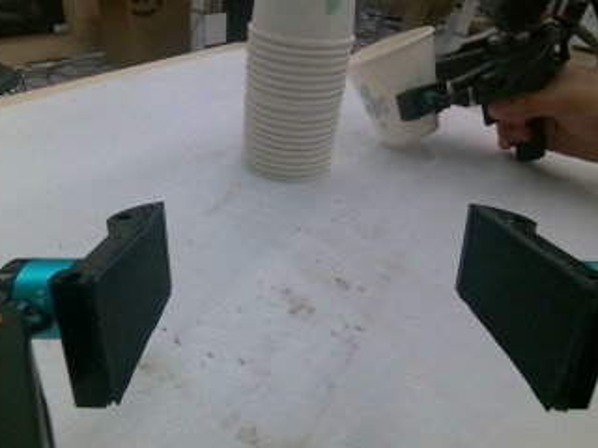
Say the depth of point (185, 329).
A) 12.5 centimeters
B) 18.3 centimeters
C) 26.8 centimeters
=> B) 18.3 centimeters
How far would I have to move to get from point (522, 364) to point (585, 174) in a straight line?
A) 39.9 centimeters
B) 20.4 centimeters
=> A) 39.9 centimeters
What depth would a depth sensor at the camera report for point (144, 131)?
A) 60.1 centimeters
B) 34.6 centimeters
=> B) 34.6 centimeters
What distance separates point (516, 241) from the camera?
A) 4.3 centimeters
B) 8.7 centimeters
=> B) 8.7 centimeters
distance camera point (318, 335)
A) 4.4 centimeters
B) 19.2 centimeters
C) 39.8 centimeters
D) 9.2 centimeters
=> B) 19.2 centimeters
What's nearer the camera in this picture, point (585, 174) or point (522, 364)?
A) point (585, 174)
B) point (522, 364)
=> B) point (522, 364)
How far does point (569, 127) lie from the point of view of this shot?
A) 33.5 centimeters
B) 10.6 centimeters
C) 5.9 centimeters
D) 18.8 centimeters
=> A) 33.5 centimeters
